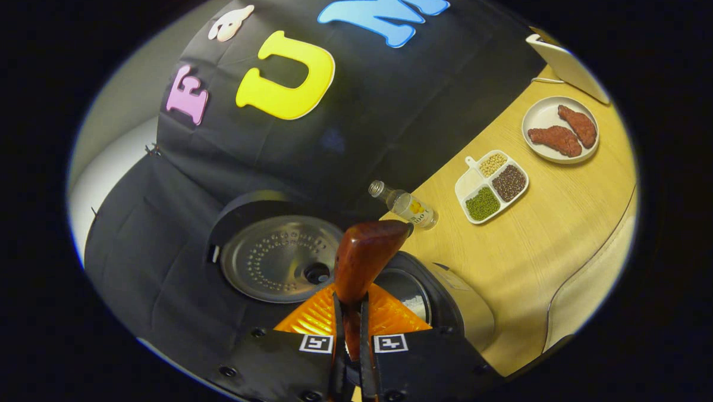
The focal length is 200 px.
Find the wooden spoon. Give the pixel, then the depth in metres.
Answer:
[363,258], 0.084 metres

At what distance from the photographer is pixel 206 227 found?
2.098 feet

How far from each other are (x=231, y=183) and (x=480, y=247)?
853mm

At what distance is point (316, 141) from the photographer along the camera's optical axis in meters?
0.56

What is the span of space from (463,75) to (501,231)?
0.47m

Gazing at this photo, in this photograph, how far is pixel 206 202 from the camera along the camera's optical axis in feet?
2.23

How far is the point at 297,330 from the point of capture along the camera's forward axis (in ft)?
0.23

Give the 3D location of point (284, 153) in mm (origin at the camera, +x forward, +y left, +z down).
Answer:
(587, 238, -179)

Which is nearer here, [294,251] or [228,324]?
[294,251]

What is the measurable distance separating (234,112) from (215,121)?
10.4 centimetres

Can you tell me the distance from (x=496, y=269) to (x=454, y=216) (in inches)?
7.57

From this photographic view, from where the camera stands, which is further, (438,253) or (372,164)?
(372,164)

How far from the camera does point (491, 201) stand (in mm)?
319

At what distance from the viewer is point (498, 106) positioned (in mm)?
389

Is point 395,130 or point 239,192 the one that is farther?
point 239,192

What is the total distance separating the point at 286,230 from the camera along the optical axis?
20.2 centimetres

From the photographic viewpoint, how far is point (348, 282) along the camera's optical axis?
9.4cm

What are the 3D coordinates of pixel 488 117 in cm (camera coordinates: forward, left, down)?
(42.3, -40.1, -28.6)
